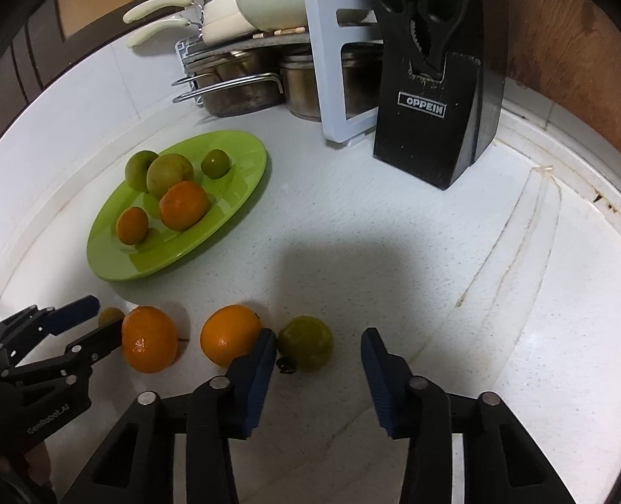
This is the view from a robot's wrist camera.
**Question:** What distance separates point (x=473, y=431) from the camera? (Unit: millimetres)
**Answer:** Roughly 51 mm.

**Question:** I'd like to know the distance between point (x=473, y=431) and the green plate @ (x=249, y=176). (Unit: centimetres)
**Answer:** Roughly 22 cm.

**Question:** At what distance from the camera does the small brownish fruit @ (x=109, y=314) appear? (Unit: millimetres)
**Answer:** Roughly 137 mm.

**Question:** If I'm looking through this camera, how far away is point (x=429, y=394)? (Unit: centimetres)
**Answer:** Roughly 6 cm.

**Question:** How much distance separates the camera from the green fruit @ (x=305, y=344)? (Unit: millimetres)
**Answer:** Roughly 111 mm.

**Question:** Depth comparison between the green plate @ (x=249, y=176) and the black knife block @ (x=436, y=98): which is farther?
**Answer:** The green plate.

